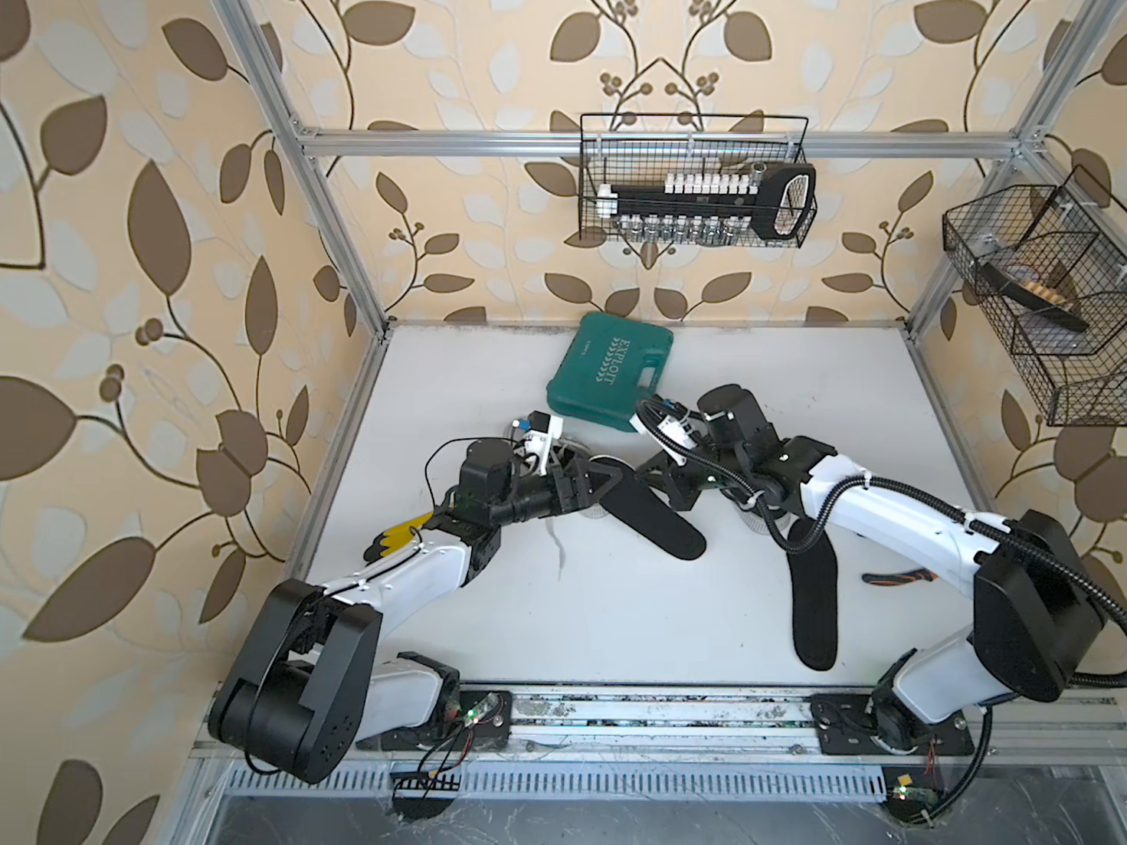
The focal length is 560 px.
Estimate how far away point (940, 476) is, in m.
1.00
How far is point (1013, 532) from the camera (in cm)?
46.9
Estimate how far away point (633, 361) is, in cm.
110.7
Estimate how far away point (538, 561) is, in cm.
90.7
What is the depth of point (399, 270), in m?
1.16
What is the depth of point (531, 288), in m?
1.19
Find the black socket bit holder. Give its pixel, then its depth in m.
(780, 203), 0.858 m
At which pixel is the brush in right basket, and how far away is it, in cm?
(1027, 286), 76.3 cm
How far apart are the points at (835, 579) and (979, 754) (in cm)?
25.8
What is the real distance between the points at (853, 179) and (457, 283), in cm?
78.6
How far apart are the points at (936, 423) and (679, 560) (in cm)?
58.6
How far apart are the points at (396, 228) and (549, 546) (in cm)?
66.5
